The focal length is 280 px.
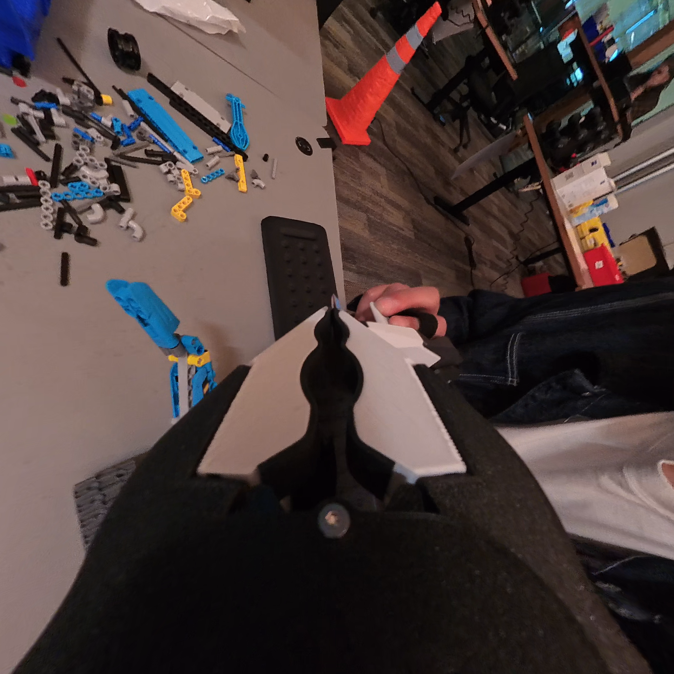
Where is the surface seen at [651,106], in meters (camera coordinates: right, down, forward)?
(3.692, -2.711, 3.321)

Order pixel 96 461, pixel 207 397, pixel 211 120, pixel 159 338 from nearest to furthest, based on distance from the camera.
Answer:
pixel 207 397 < pixel 159 338 < pixel 96 461 < pixel 211 120

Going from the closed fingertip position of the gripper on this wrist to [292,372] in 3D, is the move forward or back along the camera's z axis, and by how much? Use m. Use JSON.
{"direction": "back", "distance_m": 0.061}

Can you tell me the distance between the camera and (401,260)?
6.182ft

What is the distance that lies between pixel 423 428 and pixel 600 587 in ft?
1.112

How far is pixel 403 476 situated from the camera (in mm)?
64

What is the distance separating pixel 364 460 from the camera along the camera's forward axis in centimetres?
7.1

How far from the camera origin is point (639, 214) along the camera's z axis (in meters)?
4.376

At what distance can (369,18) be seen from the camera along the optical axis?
2553mm

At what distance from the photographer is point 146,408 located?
0.860ft

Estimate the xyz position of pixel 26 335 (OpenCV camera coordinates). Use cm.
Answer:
(-24.8, -0.2, 22.6)

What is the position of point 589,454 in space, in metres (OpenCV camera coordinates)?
(0.259, 0.120, 0.291)

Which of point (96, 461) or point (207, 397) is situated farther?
point (96, 461)

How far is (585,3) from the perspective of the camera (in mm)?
3488

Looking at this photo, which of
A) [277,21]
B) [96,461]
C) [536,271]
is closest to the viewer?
[96,461]

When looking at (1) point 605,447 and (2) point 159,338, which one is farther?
(1) point 605,447

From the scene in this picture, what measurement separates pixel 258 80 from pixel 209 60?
0.080 meters

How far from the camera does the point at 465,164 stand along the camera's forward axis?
2.136 metres

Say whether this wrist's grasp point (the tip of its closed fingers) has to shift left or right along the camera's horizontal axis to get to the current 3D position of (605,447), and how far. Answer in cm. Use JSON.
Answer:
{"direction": "right", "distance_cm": 27.1}

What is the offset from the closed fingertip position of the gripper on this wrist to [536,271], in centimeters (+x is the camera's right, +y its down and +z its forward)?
(259.6, -83.7, 352.6)

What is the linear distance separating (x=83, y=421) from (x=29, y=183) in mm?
212

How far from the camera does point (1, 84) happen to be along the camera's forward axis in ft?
0.836

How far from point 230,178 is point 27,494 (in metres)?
0.380

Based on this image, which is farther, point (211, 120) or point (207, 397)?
point (211, 120)

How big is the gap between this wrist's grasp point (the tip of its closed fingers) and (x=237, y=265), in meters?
0.251

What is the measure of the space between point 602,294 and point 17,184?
0.614 metres

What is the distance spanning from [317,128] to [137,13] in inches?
10.87
